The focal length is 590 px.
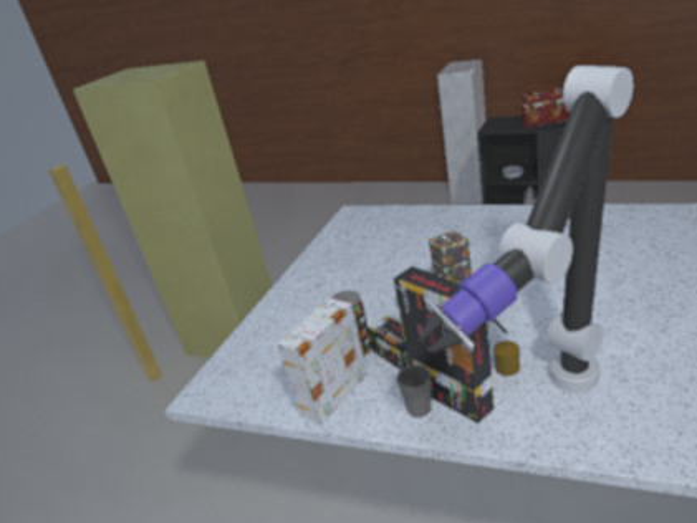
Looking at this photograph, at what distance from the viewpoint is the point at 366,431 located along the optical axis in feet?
3.860

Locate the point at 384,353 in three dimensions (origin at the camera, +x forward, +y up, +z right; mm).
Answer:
(1347, -212, 85)

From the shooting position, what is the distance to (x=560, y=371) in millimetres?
1164

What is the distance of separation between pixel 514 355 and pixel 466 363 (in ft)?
0.614

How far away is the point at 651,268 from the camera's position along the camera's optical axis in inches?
58.09

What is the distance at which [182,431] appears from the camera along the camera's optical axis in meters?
2.626

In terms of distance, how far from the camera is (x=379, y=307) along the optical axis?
1.565 meters

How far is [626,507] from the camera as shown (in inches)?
72.93

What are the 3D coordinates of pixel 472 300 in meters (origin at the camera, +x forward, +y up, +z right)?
(0.827, -0.056, 0.177)

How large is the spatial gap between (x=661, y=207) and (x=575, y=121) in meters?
1.026

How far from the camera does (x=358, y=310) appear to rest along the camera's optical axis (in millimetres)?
1329

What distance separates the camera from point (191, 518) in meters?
2.189

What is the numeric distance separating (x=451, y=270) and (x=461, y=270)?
0.028m

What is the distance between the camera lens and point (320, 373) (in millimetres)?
1186

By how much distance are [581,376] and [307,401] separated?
55.5cm

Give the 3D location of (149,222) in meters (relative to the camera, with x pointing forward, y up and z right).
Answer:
(2.731, 0.168, -0.881)

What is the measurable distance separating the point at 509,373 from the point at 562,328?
0.549ft
